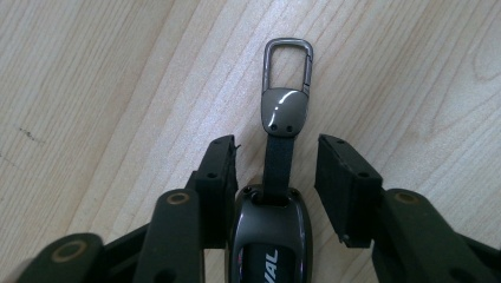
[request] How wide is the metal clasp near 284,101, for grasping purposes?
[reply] 2 cm
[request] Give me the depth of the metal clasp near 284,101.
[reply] 11 cm
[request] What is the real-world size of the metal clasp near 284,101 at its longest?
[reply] 4 cm
